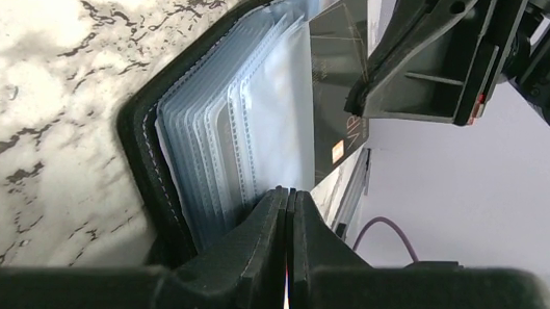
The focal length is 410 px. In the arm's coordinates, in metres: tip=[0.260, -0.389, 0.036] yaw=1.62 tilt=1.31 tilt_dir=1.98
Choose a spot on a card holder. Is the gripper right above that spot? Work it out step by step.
Card holder: pixel (137, 127)
Spot straight below the gripper: (224, 188)
Error right in the picture ≈ -0.044 m
Error up in the picture ≈ 0.048 m
Picture right, in the arm's axes = (cos(yaw), sin(yaw)) = (cos(1.62), sin(1.62)) = (-0.049, 0.999)
Picture up, in the arm's axes = (-sin(yaw), cos(yaw)) = (-0.999, -0.049)
Move = error right * picture right + error up * picture up = -0.044 * (-0.049, 0.999) + 0.048 * (-0.999, -0.049) = (-0.046, -0.046) m
Target = tip + move = (0.260, -0.389) + (-0.046, -0.046) = (0.214, -0.435) m
Distance to move = sqrt((-0.046)^2 + (-0.046)^2) = 0.065 m
Lined up (within 0.02 m)? 0.065 >= 0.02, so no
